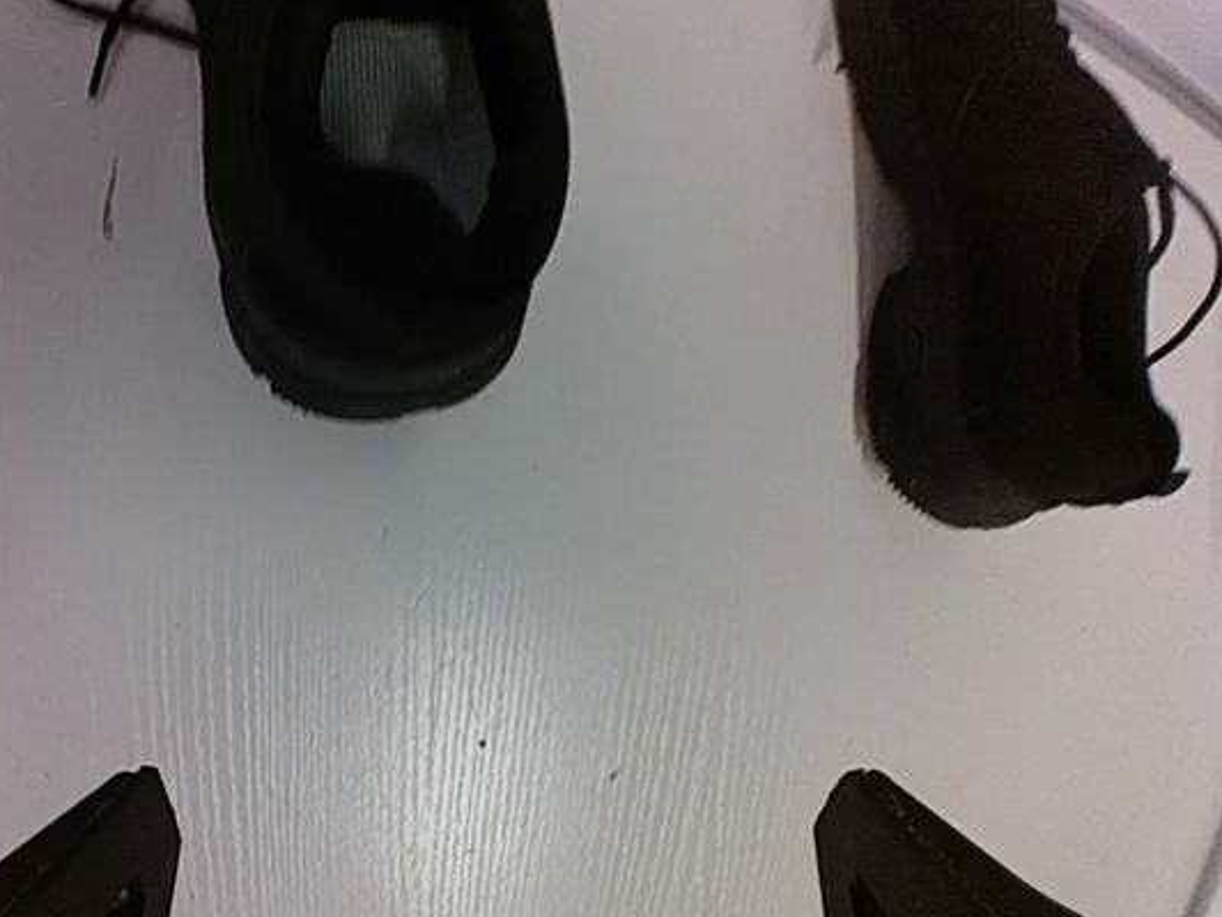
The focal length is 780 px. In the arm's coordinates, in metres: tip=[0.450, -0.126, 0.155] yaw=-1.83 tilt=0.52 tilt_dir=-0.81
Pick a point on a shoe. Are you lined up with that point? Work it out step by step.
Shoe: pixel (1014, 410)
Spot straight below the gripper: (371, 585)
Gap right in the image ≈ 0.197 m
Gap up in the image ≈ 0.055 m
Image right, in the arm's axes = (cos(yaw), sin(yaw)) = (cos(-1.83), sin(-1.83)) = (-0.256, -0.967)
Image up, in the arm's axes = (-sin(yaw), cos(yaw)) = (0.967, -0.256)
Move = gap right · image right + gap up · image up = 0.197 · (-0.256, -0.967) + 0.055 · (0.967, -0.256) = (0.003, -0.205) m
New position = tip + move = (0.450, -0.126) + (0.003, -0.205) = (0.453, -0.331) m
Length of the move = √(0.003² + (-0.205)²) = 0.205 m
Lined up (within 0.02 m)? 0.205 ≥ 0.02, so no
